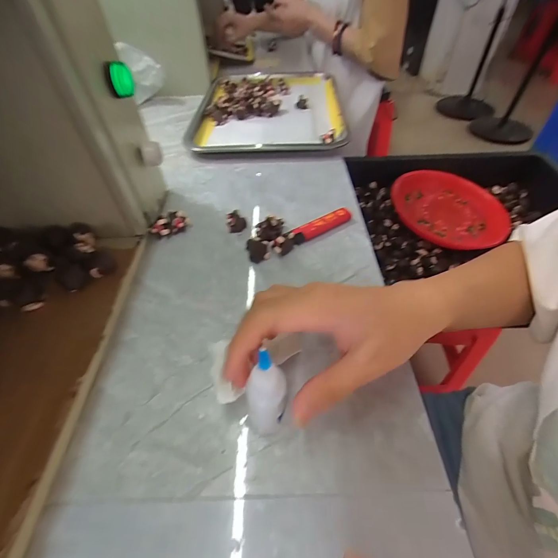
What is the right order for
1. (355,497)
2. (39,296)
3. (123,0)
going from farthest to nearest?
(123,0) → (39,296) → (355,497)

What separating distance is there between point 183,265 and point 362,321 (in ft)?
0.685

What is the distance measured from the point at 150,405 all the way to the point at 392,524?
173 mm

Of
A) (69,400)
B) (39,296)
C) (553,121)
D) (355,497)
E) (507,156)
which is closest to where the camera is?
(355,497)

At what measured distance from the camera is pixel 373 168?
700 millimetres

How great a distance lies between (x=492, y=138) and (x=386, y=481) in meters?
2.817

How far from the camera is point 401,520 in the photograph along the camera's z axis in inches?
6.70

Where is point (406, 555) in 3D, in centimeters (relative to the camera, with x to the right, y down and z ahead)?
(6.8, 14.8, 15.9)

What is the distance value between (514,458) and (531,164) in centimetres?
72.6

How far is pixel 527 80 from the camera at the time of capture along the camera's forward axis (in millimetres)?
1926

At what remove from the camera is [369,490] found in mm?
182

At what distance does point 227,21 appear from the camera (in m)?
0.841

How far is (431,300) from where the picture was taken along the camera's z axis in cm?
20.7

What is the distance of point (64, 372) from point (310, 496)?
0.643ft

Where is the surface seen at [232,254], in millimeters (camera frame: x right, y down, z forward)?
(-51, -27, 323)

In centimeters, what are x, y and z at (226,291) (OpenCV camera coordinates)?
(-5.1, 1.2, 28.5)

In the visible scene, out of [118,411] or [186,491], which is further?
[118,411]

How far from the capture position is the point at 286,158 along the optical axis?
0.453m

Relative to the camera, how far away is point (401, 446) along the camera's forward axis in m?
0.197

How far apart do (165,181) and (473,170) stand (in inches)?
27.82

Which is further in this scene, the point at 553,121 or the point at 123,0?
the point at 553,121

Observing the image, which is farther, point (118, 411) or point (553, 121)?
point (553, 121)

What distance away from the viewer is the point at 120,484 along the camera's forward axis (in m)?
0.187
